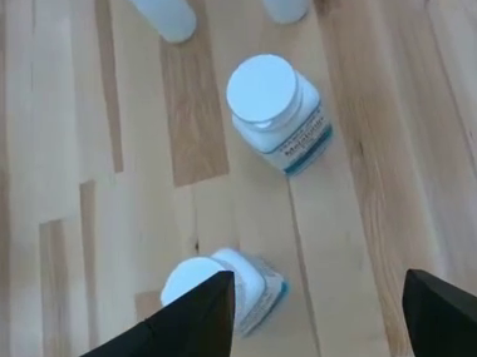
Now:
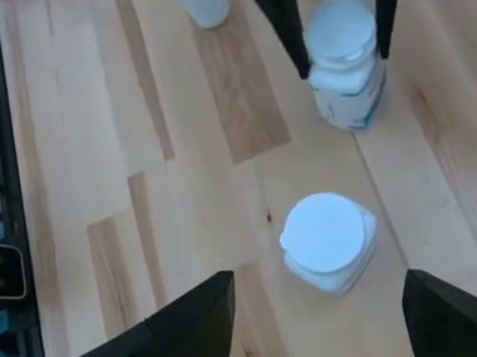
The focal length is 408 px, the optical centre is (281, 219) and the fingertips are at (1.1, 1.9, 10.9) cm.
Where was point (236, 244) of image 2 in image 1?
[164, 266]
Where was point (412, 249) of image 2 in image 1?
[319, 304]
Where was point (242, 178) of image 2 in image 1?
[179, 203]
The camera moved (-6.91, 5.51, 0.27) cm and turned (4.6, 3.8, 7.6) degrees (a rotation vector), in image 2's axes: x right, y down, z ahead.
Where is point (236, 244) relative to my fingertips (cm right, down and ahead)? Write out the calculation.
Match in image 1: (164, 266)
Lens distortion: small
With the camera's turn undone = (164, 266) rotated by (-4.6, -3.8, -7.6) degrees = (142, 318)
Shift in x = 142 - 236 = -94 px
Pixels from centre = 142 - 281 = -139 px
Depth = (focal length * move right - pixels from centre * move ahead) / shift = (408 * (-6.91) - (-139) * 0.27) / (-94) = (-2819.28 - (-37.53)) / (-94) = -2781.75 / (-94) = 29.6 cm
Right of the camera = (x - centre x) * depth / focal length = (236 - 281) * 29.6 / 408 = -3.3 cm
Down from the camera = (y - centre y) * depth / focal length = (244 - 219) * 29.6 / 408 = 1.8 cm
Offset = (right, down, depth) - fingertips = (-3.3, 1.8, 29.6) - (1.1, 1.9, 10.9) = (-4.4, -0.1, 18.7) cm
If I closed now, would that point be between the fingertips? no
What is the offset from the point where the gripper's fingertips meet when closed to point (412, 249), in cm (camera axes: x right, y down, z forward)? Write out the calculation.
Match in image 1: (319, 304)
Lens distortion: small
With the camera's turn undone = (319, 304) rotated by (-4.6, -3.8, -7.6) degrees = (306, 334)
Shift in x = 306 - 412 = -106 px
Pixels from centre = 306 - 281 = 25 px
Depth = (focal length * move right - pixels from centre * move ahead) / shift = (408 * (-6.91) - 25 * 0.27) / (-106) = (-2819.28 - 6.75) / (-106) = -2826.03 / (-106) = 26.7 cm
Right of the camera = (x - centre x) * depth / focal length = (412 - 281) * 26.7 / 408 = 8.6 cm
Down from the camera = (y - centre y) * depth / focal length = (249 - 219) * 26.7 / 408 = 2.0 cm
Offset = (right, down, depth) - fingertips = (8.6, 2.0, 26.7) - (1.1, 1.9, 10.9) = (7.5, 0.1, 15.8) cm
If I closed now, would that point be between the fingertips? no
